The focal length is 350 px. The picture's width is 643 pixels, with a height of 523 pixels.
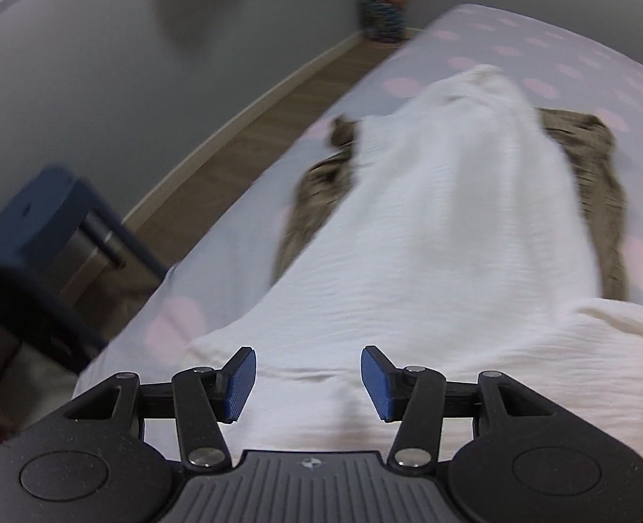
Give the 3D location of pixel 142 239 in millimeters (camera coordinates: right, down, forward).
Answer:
(-609, -77, 1089)

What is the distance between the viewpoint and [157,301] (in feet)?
1.104

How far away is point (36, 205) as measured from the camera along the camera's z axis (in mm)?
554

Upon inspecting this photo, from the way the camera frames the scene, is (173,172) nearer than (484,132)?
No

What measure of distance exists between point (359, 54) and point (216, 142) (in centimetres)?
104.8

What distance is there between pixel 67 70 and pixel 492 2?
78.73 inches

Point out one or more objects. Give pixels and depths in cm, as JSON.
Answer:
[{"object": "wooden floor strip", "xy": [252, 142], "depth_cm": 131.8}, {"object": "crinkled white garment", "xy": [440, 249], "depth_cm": 25.5}, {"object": "brown striped garment", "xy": [591, 182], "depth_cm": 31.4}]

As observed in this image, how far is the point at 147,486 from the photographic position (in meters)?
0.046

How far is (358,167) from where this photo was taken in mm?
333

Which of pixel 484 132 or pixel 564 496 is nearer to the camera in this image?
pixel 564 496

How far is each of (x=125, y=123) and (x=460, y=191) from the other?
1.049 m

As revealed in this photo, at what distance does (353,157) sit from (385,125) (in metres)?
0.056

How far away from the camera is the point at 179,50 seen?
961 millimetres

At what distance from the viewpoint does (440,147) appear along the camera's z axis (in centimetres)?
31.2

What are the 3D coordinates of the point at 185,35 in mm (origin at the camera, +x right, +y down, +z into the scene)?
(-453, -768, 943)

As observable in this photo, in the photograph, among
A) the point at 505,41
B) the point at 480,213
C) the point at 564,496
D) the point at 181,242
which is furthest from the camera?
the point at 181,242

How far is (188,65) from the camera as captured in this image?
1.020 m

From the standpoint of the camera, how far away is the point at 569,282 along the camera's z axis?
246 mm
